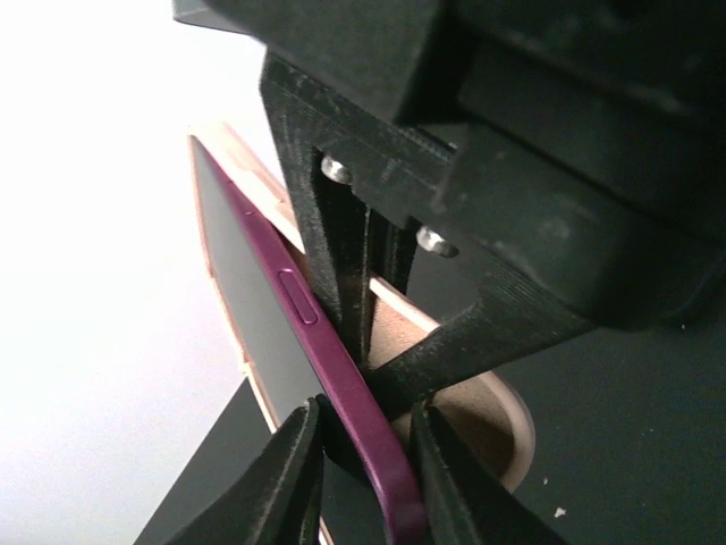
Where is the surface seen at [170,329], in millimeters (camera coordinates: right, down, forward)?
(-270, 75, 618)

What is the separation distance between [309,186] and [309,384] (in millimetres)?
47

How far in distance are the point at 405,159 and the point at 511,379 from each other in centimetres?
28.1

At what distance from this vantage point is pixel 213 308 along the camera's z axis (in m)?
0.63

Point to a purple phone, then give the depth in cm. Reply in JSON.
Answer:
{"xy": [297, 298], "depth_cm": 10.5}

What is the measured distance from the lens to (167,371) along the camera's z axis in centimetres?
63.6

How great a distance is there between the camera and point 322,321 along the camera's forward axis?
100 mm

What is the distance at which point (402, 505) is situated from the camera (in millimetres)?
79

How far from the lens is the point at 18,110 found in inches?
19.07

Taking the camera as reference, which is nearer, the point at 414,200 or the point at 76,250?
the point at 414,200

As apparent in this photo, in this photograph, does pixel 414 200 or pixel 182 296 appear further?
pixel 182 296

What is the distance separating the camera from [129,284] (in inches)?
22.87

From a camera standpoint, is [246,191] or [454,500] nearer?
[454,500]

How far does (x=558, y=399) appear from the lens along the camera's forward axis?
0.27m

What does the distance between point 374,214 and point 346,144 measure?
0.03 m

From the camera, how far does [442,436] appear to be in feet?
0.25

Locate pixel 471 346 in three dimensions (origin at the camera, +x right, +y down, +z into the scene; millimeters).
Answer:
(16, 11, 67)

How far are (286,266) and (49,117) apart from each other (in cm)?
53.8
